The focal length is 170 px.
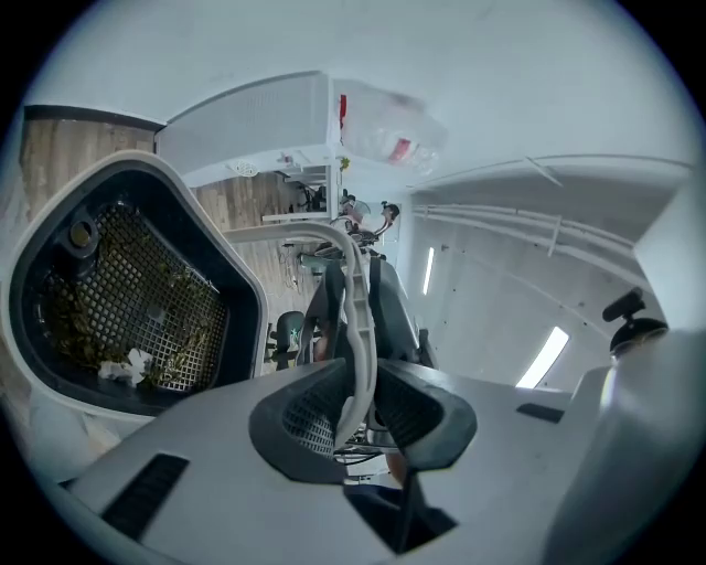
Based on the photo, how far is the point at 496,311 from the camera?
2.544 meters

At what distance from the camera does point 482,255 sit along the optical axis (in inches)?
111.81

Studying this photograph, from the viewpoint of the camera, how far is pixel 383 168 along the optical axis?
1698mm

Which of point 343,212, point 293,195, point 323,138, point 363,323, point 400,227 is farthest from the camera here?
point 400,227

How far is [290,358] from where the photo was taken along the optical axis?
1.013 m

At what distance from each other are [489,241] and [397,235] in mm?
2335

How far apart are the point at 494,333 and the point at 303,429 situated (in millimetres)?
3796

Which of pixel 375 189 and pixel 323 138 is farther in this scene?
pixel 375 189

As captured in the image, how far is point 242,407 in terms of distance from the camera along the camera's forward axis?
0.167 feet

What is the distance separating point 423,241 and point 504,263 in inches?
89.92

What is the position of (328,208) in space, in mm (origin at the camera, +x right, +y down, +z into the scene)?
(-248, -709, 1502)

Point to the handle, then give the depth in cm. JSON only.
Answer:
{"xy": [355, 332], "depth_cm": 10.3}

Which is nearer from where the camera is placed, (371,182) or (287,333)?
(287,333)

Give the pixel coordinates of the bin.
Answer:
[122,299]

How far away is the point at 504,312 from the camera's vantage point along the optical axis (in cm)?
236.0

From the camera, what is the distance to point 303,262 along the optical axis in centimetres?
283.6

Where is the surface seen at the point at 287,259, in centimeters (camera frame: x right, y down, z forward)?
(-95.1, -31.7, 226.5)

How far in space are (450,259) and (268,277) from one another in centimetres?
394.4

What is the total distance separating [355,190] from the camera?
337.6 cm
